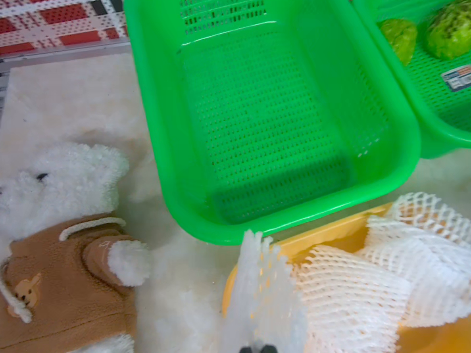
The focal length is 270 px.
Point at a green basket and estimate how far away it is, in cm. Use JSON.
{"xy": [282, 120], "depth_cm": 39.0}
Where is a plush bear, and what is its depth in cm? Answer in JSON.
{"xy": [57, 304], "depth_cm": 23.6}
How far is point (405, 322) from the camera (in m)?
0.284
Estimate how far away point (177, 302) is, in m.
0.319
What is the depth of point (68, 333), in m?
0.233
